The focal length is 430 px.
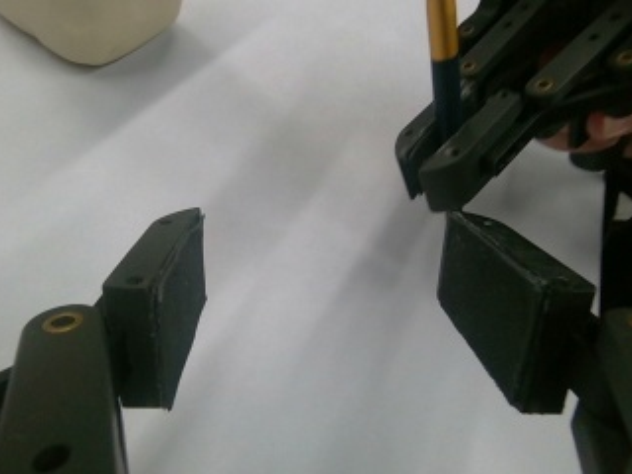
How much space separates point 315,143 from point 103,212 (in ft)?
0.391

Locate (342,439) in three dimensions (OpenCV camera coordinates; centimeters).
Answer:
(1.0, 8.0, 17.0)

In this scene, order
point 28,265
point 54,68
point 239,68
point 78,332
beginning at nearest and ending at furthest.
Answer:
point 78,332 < point 28,265 < point 54,68 < point 239,68

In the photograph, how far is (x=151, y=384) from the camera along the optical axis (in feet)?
0.243

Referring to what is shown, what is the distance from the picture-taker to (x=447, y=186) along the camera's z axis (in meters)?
0.140

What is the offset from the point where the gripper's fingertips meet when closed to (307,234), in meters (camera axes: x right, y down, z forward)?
(-0.005, -0.003, 0.098)

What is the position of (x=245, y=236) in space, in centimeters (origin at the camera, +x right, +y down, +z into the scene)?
(-3.3, 0.0, 19.6)

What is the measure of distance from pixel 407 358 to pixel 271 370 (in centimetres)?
6.6

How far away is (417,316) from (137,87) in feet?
0.595

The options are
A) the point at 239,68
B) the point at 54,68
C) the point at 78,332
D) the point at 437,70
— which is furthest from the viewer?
the point at 239,68

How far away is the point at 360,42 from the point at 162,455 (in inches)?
10.98

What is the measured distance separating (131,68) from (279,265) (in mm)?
130

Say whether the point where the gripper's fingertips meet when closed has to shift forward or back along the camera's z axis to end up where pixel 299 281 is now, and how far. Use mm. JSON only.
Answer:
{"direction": "forward", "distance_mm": 84}

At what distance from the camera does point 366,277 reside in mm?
212

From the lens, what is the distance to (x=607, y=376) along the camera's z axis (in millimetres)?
65

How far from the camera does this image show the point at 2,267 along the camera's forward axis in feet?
0.486

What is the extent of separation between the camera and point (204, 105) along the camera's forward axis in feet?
0.732

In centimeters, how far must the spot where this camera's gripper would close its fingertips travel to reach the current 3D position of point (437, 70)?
6.4

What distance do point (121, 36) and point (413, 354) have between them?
0.204 metres

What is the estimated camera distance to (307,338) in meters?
0.184

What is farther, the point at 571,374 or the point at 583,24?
the point at 583,24

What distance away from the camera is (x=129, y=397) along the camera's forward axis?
7.5cm

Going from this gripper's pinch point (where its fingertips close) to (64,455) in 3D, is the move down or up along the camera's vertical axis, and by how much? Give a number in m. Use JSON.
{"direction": "down", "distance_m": 0.023}

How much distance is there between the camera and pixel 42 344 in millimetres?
62

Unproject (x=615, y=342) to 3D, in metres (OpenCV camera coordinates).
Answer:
(0.044, 0.016, 0.066)

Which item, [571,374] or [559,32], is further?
[559,32]

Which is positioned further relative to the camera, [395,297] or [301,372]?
[395,297]
